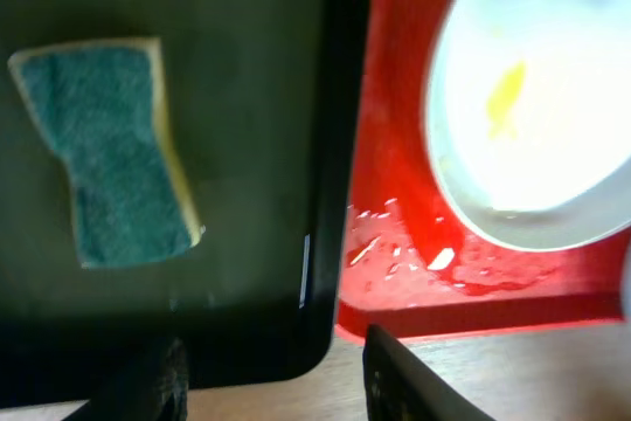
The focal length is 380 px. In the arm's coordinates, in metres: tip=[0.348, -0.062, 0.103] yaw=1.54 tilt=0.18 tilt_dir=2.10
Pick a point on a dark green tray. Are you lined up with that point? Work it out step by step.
Dark green tray: at (22, 344)
Spot straight below the gripper: (245, 202)
Offset right in the image ≈ -0.123 m
Offset up in the image ≈ -0.077 m
Image right, in the arm's axes = (cos(yaw), sin(yaw)) = (cos(1.54), sin(1.54)) = (0.031, 1.000)
Image up, in the arm's axes = (-sin(yaw), cos(yaw)) = (-1.000, 0.031)
Move = offset right × image right + offset up × image up = -0.123 × (0.031, 1.000) + (-0.077) × (-1.000, 0.031) = (0.073, -0.125) m
Target = tip + move = (0.348, -0.062) + (0.073, -0.125) = (0.421, -0.187) m
Distance to move = √(0.073² + (-0.125)²) = 0.145 m
Lined up (within 0.02 m)? 0.145 ≥ 0.02, so no
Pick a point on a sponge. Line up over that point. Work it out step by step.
Sponge: at (89, 82)
Spot straight below the gripper: (245, 202)
Offset right in the image ≈ -0.059 m
Offset up in the image ≈ 0.059 m
Image right, in the arm's axes = (cos(yaw), sin(yaw)) = (cos(1.54), sin(1.54)) = (0.031, 1.000)
Image up, in the arm's axes = (-sin(yaw), cos(yaw)) = (-1.000, 0.031)
Move = offset right × image right + offset up × image up = -0.059 × (0.031, 1.000) + 0.059 × (-1.000, 0.031) = (-0.061, -0.057) m
Target = tip + move = (0.348, -0.062) + (-0.061, -0.057) = (0.287, -0.119) m
Distance to move = √((-0.061)² + (-0.057)²) = 0.083 m
Lined up before moving (within 0.02 m)? 0.083 ≥ 0.02, so no
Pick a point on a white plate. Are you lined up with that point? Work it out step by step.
White plate: at (539, 89)
Spot straight below the gripper: (245, 202)
Offset right in the image ≈ 0.160 m
Offset up in the image ≈ 0.057 m
Image right, in the arm's axes = (cos(yaw), sin(yaw)) = (cos(1.54), sin(1.54)) = (0.031, 1.000)
Image up, in the arm's axes = (-sin(yaw), cos(yaw)) = (-1.000, 0.031)
Move = offset right × image right + offset up × image up = 0.160 × (0.031, 1.000) + 0.057 × (-1.000, 0.031) = (-0.052, 0.162) m
Target = tip + move = (0.348, -0.062) + (-0.052, 0.162) = (0.296, 0.100) m
Distance to move = √((-0.052)² + 0.162²) = 0.170 m
Lined up (within 0.02 m)? 0.170 ≥ 0.02, so no
